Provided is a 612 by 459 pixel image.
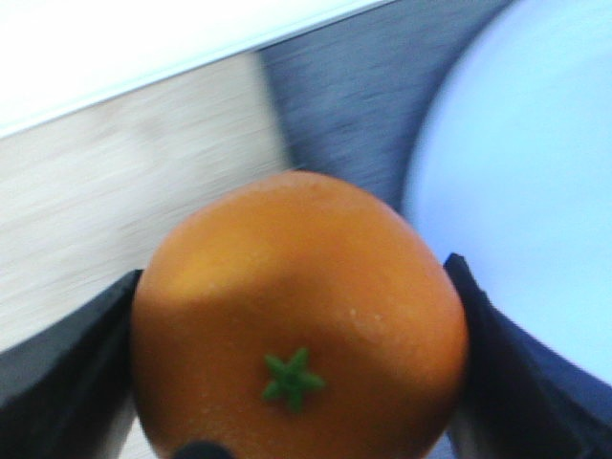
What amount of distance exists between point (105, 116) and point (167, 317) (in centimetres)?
14.4

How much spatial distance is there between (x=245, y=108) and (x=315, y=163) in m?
0.04

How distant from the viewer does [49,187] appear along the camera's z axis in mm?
199

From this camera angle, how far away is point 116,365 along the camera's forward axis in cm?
8.9

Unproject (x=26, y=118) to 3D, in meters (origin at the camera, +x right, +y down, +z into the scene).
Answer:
(-0.121, -0.039, 0.203)

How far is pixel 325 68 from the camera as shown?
220 millimetres

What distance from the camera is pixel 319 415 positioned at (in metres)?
0.08

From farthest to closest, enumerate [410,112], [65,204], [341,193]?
1. [410,112]
2. [65,204]
3. [341,193]

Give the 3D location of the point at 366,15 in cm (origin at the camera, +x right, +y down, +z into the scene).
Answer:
(2.8, -9.1, 22.2)

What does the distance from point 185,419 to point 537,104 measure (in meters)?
0.20

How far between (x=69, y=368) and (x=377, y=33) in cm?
19.6

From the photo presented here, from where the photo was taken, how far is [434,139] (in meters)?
0.21

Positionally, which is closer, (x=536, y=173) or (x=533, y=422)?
(x=533, y=422)

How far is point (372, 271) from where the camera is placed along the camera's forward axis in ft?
0.27

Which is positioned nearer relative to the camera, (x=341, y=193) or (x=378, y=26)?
(x=341, y=193)

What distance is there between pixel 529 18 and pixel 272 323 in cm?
18.8

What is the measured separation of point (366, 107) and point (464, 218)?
68mm

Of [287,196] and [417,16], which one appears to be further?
[417,16]

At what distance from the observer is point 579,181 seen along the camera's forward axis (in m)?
0.21

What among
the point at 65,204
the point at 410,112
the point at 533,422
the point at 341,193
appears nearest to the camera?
the point at 533,422

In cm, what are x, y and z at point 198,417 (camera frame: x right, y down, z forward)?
(-1.8, 3.5, 7.9)

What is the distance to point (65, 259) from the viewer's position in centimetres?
19.8

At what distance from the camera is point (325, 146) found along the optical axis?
0.22m
